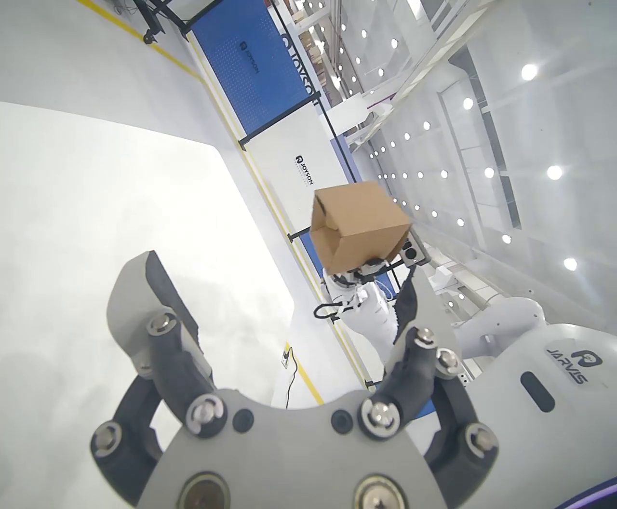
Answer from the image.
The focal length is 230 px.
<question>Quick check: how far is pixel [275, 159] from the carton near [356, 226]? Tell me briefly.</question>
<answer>Just about 3.08 m.</answer>
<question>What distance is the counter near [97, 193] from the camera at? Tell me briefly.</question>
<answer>I'd say 0.29 m.</answer>
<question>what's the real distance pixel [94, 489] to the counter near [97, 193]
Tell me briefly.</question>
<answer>Somewhere around 0.32 m.</answer>
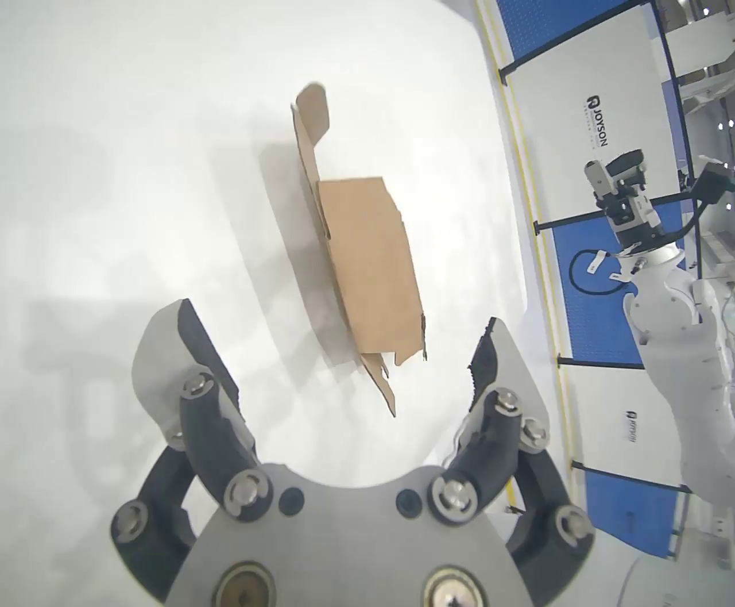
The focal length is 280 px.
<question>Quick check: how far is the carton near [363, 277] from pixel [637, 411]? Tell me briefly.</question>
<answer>Just about 3.73 m.</answer>
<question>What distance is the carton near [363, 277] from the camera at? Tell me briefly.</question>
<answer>I'd say 0.19 m.</answer>
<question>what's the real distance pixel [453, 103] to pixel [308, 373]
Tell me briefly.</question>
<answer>Somewhere around 0.46 m.</answer>
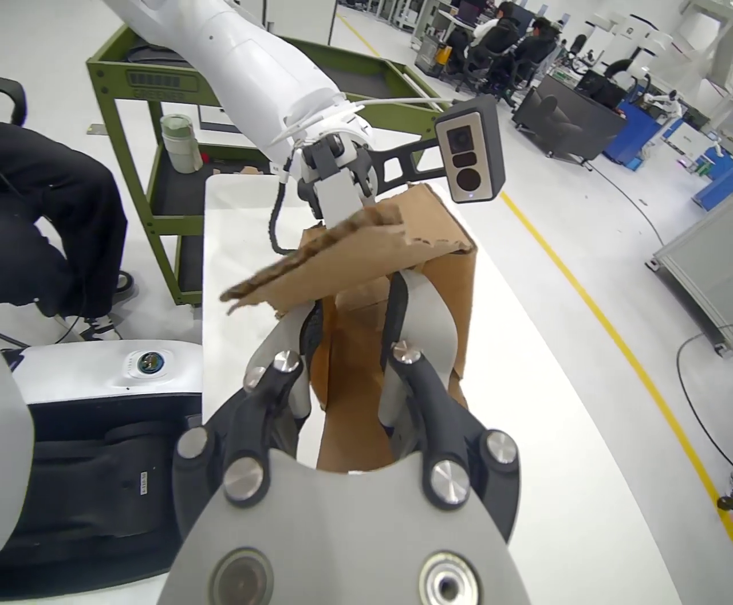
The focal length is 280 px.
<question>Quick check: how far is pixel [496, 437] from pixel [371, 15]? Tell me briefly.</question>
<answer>Just about 6.68 m.</answer>
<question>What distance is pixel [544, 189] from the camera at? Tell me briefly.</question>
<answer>I'd say 2.53 m.</answer>
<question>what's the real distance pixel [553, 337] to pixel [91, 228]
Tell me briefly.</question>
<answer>Somewhere around 1.93 m.</answer>
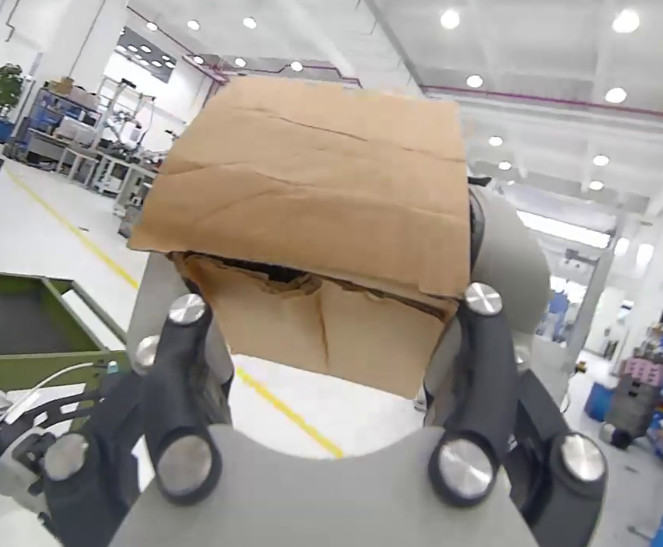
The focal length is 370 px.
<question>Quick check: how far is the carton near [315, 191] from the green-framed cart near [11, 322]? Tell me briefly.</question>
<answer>Just about 0.82 m.</answer>
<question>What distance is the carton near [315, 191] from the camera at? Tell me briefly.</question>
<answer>I'd say 0.09 m.</answer>
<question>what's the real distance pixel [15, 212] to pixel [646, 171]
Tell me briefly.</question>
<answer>Somewhere around 8.36 m.</answer>
